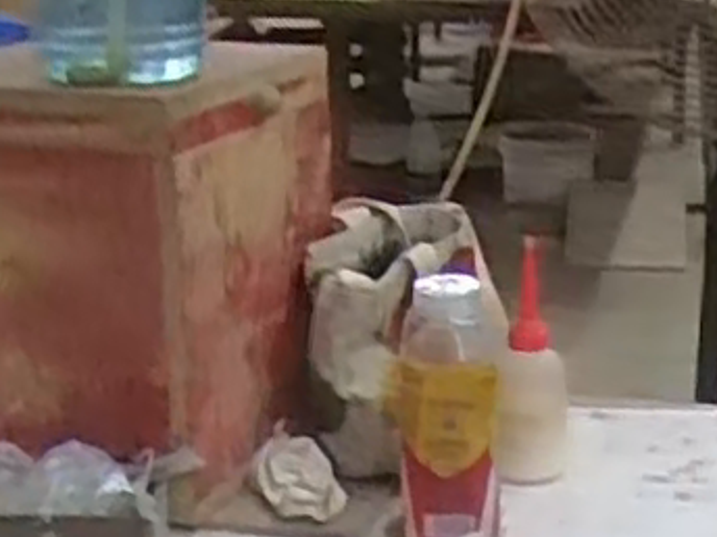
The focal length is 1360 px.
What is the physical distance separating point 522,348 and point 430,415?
17.8cm

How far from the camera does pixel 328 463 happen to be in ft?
3.280

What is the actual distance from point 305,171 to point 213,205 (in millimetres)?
142

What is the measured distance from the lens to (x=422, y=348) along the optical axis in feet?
2.917

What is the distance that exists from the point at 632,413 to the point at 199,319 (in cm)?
39.9

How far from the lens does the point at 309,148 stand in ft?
3.521

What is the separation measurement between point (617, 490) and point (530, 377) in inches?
4.21

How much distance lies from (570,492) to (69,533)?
0.367 meters

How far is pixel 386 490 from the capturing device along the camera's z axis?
999 millimetres

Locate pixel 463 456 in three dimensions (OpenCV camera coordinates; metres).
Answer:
(0.070, 0.126, 0.902)

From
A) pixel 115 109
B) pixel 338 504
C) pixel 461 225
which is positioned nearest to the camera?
pixel 115 109

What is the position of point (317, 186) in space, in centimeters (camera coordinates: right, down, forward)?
(-3.2, -6.6, 109.1)

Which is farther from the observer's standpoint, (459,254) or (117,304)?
(459,254)

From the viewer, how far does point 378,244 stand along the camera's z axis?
1.078 metres

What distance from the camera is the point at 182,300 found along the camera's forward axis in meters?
0.924

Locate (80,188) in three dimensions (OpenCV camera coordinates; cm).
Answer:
(-18.5, -5.3, 90.9)

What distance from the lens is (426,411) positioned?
0.886 meters

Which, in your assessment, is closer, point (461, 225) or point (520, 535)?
point (520, 535)

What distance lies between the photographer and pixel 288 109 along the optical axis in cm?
102.2

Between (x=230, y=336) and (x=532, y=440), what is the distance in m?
0.247

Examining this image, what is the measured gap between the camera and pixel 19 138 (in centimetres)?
91.7

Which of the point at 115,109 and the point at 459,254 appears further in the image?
the point at 459,254

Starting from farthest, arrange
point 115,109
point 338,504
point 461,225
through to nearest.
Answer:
point 461,225
point 338,504
point 115,109
